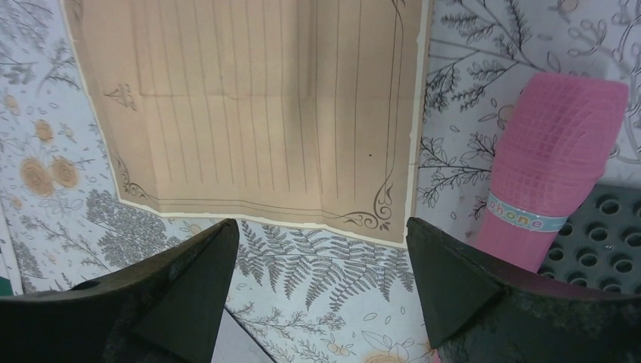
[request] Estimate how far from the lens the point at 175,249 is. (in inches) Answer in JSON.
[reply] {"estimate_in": 4.2}
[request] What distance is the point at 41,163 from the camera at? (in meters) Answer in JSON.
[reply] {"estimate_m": 0.301}
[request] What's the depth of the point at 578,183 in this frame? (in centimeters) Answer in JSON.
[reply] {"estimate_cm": 14.2}
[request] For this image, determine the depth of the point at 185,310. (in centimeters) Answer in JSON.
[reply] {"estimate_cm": 9.4}
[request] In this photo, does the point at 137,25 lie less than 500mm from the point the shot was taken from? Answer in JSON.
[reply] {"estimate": true}
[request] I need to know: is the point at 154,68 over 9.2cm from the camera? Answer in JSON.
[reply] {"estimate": true}
